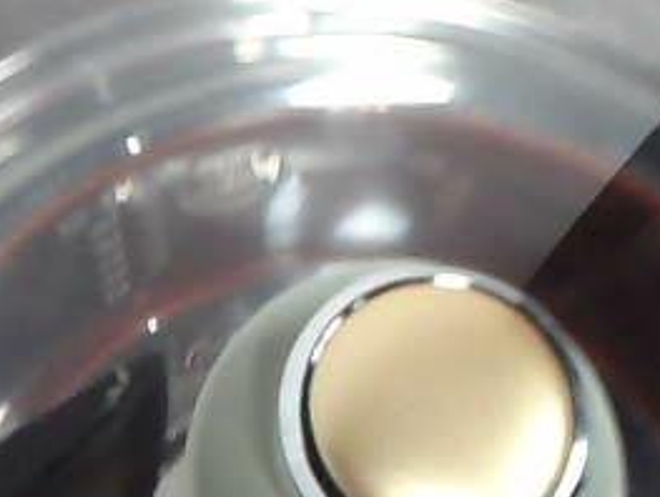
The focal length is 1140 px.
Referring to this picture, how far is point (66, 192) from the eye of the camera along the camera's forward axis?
0.27 m

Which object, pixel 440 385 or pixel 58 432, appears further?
pixel 440 385

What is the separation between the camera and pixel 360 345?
17.3 centimetres

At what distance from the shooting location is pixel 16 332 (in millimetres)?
269

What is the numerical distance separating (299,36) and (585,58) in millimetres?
70

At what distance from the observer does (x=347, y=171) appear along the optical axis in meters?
0.29

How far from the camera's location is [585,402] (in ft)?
0.57

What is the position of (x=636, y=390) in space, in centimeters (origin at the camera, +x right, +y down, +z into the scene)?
(7.7, 3.6, 28.6)

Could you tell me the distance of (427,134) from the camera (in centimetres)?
28.2

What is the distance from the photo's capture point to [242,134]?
10.93 inches

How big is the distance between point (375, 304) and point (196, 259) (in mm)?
123

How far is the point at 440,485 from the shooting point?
164mm

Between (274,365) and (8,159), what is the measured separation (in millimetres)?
98

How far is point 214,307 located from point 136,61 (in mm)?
66

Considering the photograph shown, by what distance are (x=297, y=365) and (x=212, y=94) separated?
0.12 metres

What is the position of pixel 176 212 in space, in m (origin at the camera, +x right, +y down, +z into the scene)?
(-0.037, -0.009, 0.282)

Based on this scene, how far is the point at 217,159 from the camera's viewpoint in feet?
0.92

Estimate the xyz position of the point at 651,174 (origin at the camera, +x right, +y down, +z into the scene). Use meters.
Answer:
(0.079, -0.018, 0.273)

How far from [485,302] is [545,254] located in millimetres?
116

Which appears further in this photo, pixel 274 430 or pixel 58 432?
pixel 274 430
